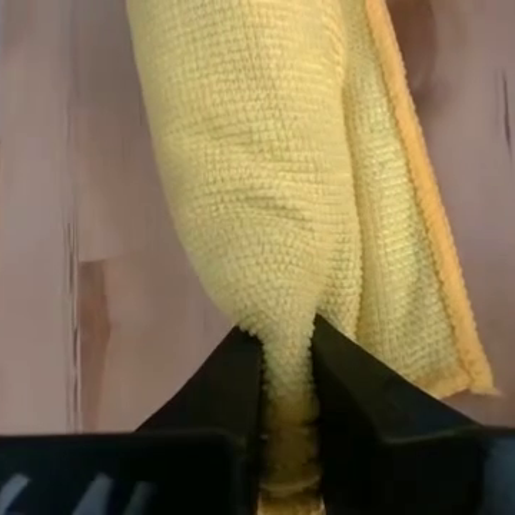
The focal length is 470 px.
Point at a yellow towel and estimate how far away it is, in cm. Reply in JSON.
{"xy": [298, 173], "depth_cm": 10.2}
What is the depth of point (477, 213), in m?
0.087
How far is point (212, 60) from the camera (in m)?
0.110
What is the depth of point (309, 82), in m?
0.103
